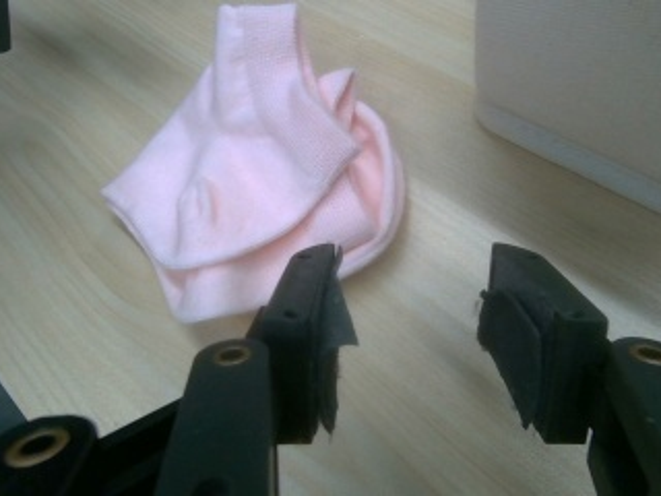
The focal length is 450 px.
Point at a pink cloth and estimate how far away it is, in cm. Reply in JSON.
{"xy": [263, 178], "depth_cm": 14.4}
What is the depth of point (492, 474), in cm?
11.8
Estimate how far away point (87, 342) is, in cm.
15.7
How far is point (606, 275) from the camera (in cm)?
13.2
